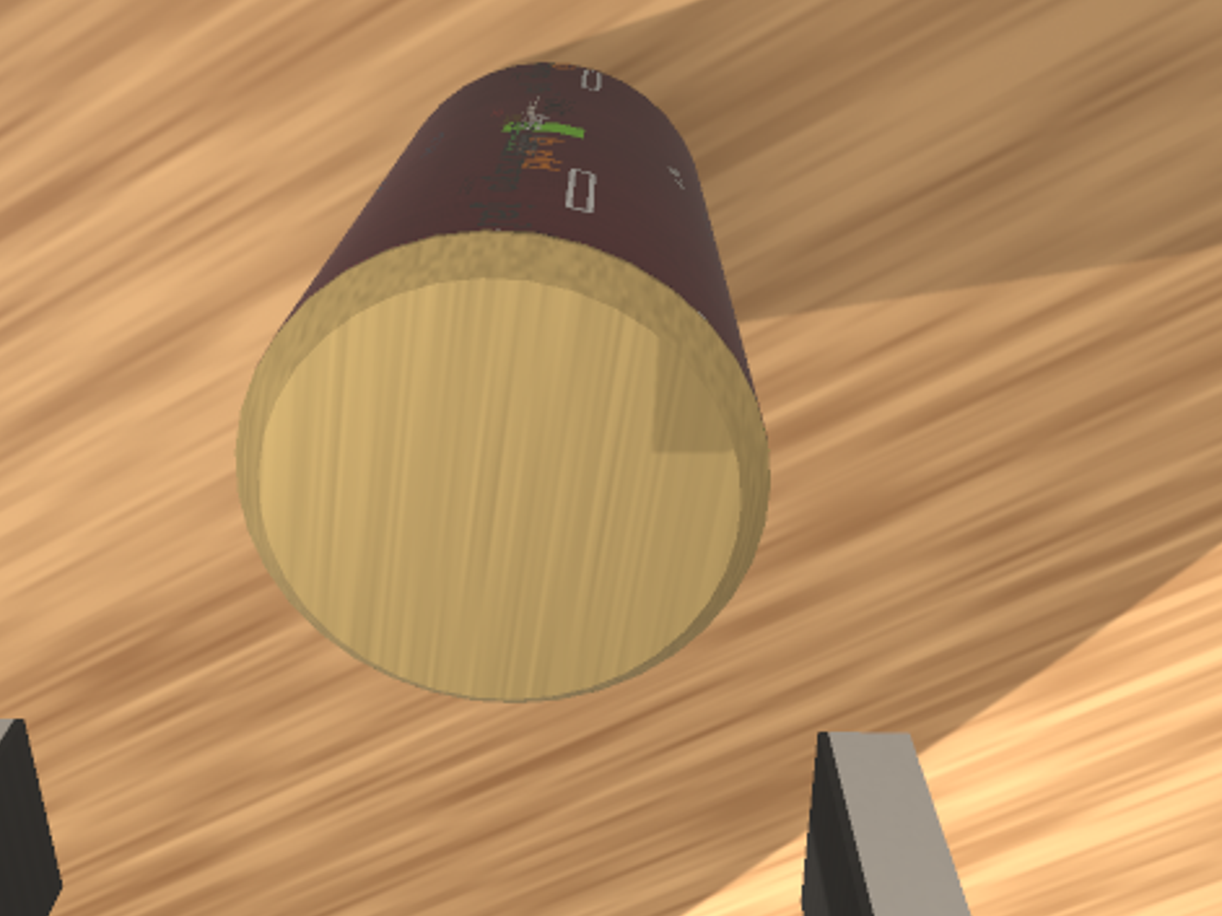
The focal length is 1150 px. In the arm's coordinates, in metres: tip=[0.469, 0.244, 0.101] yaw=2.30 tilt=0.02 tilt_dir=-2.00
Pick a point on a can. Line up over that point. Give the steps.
Can: at (515, 406)
Spot straight below the gripper: (486, 494)
Gap right in the image ≈ 0.004 m
Gap up in the image ≈ 0.012 m
Image right, in the arm's axes = (cos(yaw), sin(yaw)) = (cos(2.30), sin(2.30)) = (-0.666, 0.746)
Image up, in the arm's axes = (-sin(yaw), cos(yaw)) = (-0.746, -0.666)
Move = gap right · image right + gap up · image up = 0.004 · (-0.666, 0.746) + 0.012 · (-0.746, -0.666) = (-0.012, -0.005) m
New position = tip + move = (0.469, 0.244) + (-0.012, -0.005) = (0.457, 0.239) m
Distance to move = √((-0.012)² + (-0.005)²) = 0.013 m
Lined up before the move (within 0.02 m)? 0.013 < 0.02, so yes
